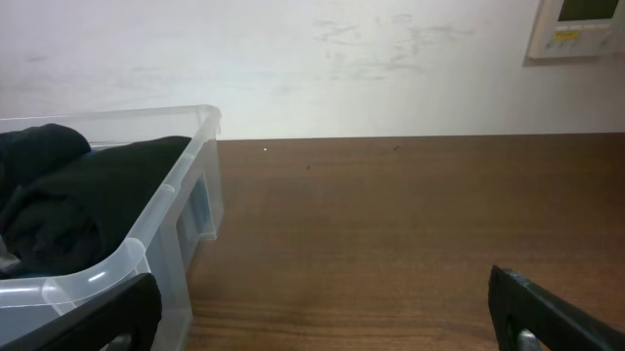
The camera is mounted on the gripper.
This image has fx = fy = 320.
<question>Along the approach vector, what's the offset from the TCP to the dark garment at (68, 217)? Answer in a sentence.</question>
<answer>Along the gripper's pointing direction, the dark garment at (68, 217) lies ahead of the fingertips by 3.6 inches.</answer>
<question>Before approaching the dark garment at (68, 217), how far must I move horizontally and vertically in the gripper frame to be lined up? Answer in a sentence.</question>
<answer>The in-plane displacement from the gripper axis to the dark garment at (68, 217) amounts to 5.9 inches to the left and 1.3 inches down.</answer>
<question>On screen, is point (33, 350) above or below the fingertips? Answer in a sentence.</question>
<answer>In the photo, point (33, 350) is below the fingertips.</answer>
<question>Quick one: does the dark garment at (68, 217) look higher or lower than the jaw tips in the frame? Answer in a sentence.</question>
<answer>In the frame, the dark garment at (68, 217) appears higher than the jaw tips.</answer>
